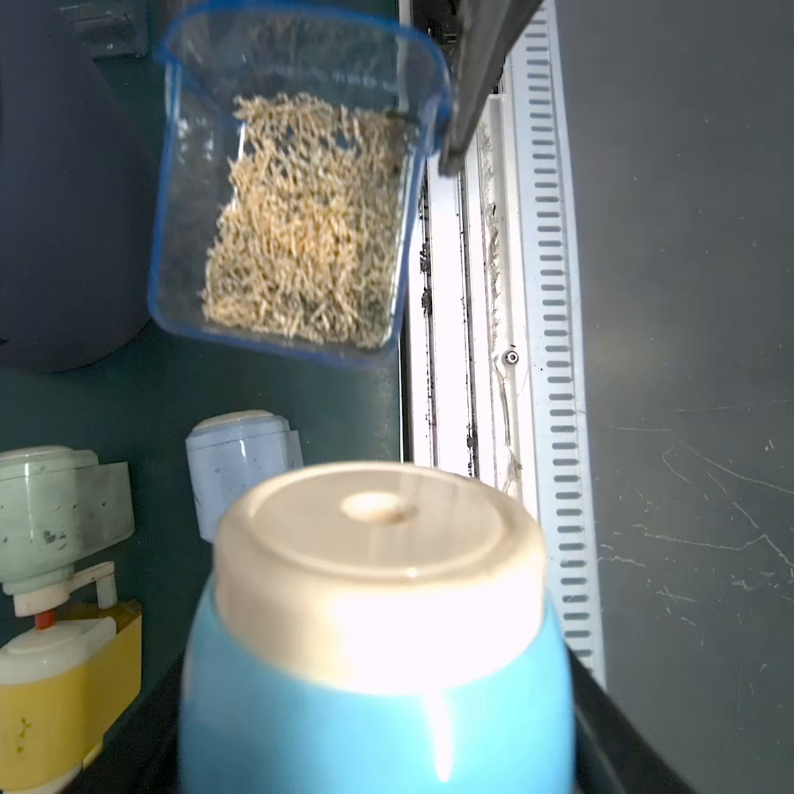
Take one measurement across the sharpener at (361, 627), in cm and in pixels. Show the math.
Physical span ≈ 5.4 cm
Opposite edges: (192, 627), (558, 627)
Span in pixels = 558 − 192 = 366 px
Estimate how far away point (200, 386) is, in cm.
33.0
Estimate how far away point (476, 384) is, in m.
0.33
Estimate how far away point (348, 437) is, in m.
0.33
